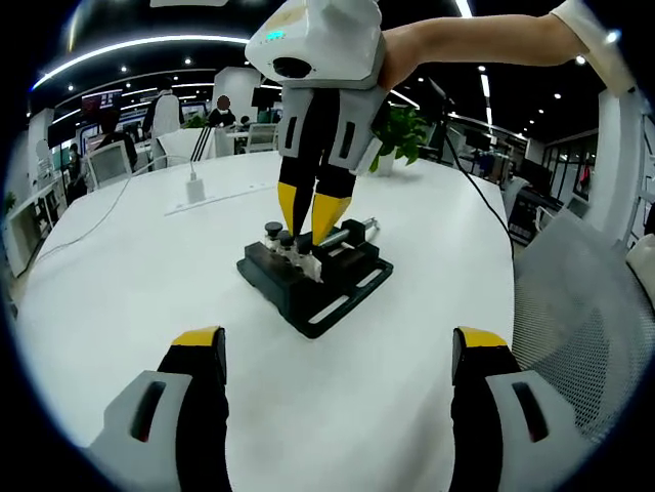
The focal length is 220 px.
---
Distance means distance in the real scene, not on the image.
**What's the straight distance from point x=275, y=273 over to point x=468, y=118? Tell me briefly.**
6201 millimeters or so.

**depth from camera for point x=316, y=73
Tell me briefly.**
It's roughly 101 millimeters from the lens.

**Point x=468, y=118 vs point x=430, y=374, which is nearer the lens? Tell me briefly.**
Point x=430, y=374 sits closer.

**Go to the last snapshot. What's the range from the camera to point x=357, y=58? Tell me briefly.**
84 millimeters from the camera.

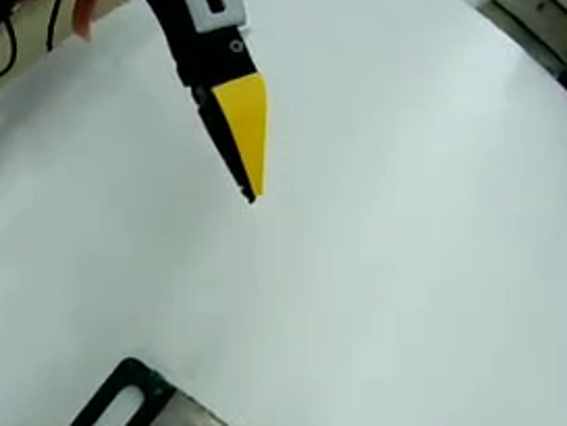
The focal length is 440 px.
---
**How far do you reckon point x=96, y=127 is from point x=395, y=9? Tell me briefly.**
Best guess: 307 millimeters.

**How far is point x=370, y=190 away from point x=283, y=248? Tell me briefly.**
About 74 millimeters, straight-line.

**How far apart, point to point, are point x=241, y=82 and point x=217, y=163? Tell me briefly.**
Around 93 millimeters.

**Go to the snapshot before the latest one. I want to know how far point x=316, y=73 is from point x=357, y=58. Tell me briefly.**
28 millimeters

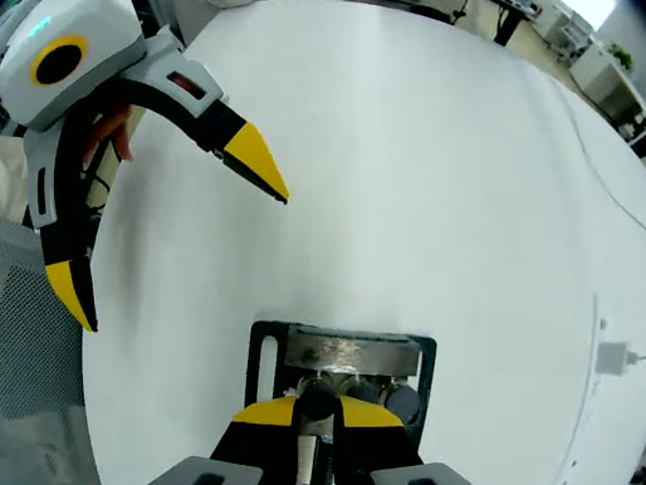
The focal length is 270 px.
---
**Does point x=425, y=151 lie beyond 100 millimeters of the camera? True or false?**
true

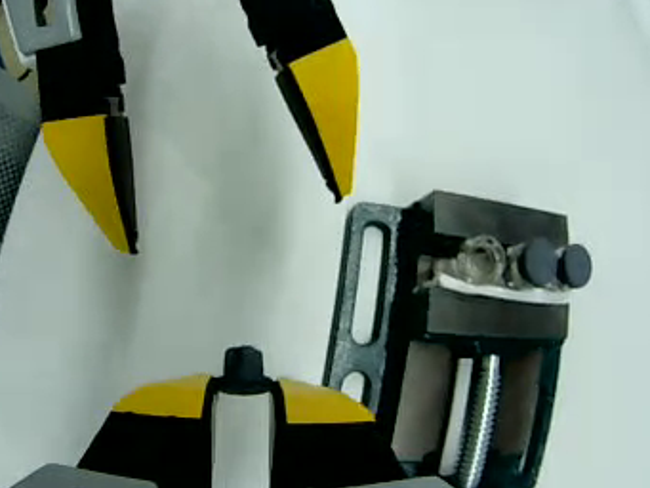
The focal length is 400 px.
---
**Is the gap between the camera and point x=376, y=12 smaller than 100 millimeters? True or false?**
false

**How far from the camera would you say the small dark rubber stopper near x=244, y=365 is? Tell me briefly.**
That's 126 millimeters.

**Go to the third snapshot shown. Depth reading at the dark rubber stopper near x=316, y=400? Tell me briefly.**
110 millimeters from the camera.

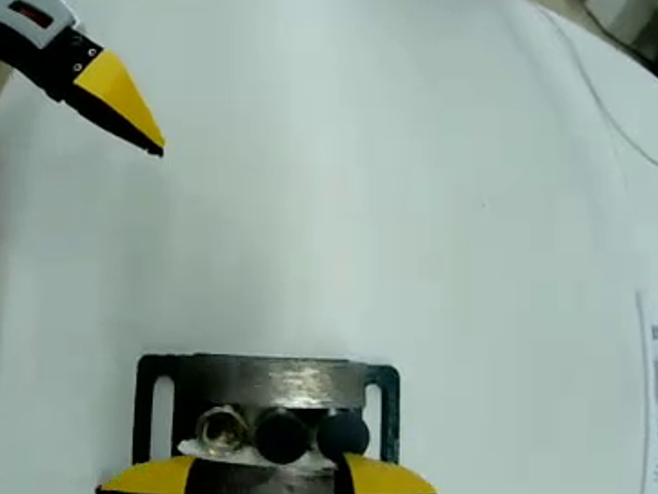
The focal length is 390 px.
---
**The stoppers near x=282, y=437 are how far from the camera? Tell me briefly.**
It's 123 millimeters away.

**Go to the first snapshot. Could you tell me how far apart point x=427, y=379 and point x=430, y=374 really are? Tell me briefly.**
~6 millimeters

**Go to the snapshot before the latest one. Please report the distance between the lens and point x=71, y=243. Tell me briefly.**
I'd estimate 182 millimeters.

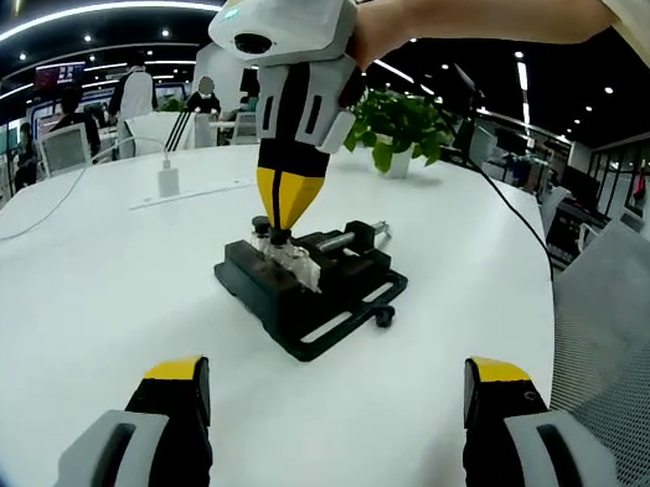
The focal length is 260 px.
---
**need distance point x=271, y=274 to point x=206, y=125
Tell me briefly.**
~1146 millimeters

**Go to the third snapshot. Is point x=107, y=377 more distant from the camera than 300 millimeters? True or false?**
false

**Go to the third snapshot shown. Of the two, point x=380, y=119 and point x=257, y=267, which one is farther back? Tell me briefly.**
It would be point x=380, y=119.

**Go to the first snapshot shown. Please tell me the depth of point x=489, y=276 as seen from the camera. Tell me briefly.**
Somewhere near 282 millimeters.

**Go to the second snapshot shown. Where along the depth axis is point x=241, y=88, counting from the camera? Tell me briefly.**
Around 165 millimeters.

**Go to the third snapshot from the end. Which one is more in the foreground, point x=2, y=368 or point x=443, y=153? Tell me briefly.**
Closer: point x=2, y=368

